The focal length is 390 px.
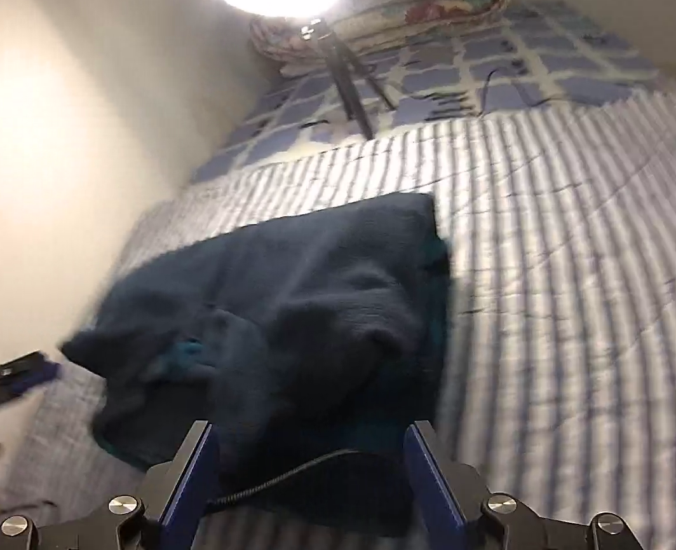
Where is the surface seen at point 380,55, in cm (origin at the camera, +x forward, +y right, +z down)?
(92.6, 12.1, -58.4)

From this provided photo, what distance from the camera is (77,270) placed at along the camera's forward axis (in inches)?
23.33

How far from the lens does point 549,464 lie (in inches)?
7.45

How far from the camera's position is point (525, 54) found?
2.150ft

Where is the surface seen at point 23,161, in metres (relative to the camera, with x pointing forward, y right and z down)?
(0.495, -0.523, -0.218)

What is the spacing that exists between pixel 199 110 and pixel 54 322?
0.607 m

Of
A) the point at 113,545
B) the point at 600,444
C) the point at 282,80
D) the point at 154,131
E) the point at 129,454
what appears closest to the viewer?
the point at 113,545

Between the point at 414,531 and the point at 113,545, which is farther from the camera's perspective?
the point at 414,531

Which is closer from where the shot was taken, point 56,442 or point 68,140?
point 56,442

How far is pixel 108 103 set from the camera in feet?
2.134

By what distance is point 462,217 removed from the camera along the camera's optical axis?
371 millimetres

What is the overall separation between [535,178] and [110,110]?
754 mm

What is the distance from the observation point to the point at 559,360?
233mm

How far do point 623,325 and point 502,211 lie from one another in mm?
164

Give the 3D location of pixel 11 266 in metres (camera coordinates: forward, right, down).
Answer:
(0.476, -0.521, -0.035)

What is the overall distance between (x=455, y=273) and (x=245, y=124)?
80.1 centimetres

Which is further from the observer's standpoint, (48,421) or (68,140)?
(68,140)

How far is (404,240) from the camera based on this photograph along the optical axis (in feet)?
0.769

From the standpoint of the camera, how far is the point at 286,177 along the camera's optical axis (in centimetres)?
56.6

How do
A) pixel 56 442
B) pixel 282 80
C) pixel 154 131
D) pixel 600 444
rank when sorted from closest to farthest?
pixel 600 444 → pixel 56 442 → pixel 154 131 → pixel 282 80

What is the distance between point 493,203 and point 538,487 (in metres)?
0.267

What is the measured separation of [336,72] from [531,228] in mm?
381

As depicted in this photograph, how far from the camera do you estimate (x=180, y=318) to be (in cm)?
27.6
